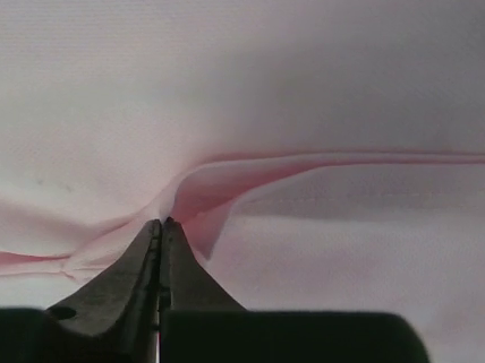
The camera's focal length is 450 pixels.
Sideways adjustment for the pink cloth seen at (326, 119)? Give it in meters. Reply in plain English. Measured left/right from the fingertips, the pink cloth seen at (326, 119) sits 0.05 m right.
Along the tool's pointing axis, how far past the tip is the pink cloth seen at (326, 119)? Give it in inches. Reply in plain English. Depth-wise, along the approach, the pink cloth seen at (326, 119) lies in front of the fingers by 1 in.
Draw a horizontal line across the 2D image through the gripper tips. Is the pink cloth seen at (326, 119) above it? Yes.
